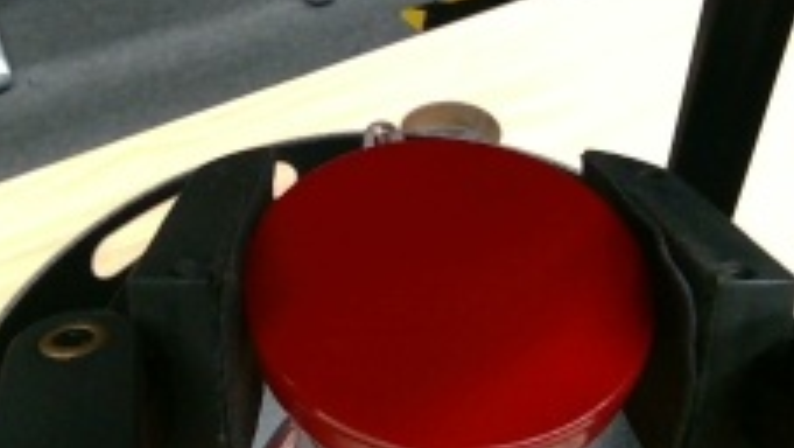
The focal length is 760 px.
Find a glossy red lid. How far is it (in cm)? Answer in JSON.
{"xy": [449, 299], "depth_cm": 7.9}
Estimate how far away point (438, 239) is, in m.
0.09
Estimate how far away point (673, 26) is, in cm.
45.3
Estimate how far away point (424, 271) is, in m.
0.08
